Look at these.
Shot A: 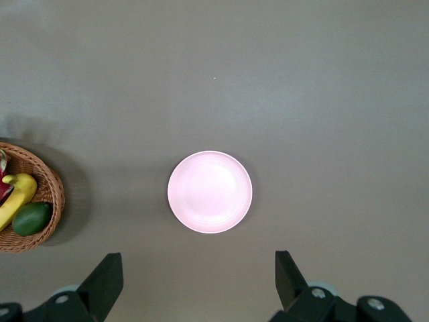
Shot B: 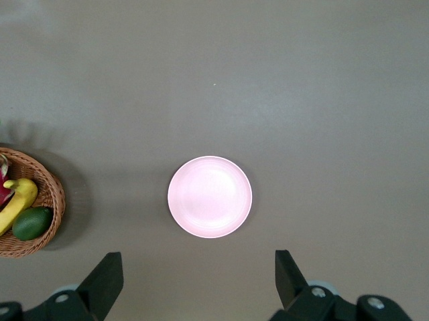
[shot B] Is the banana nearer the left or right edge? left
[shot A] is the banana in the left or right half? left
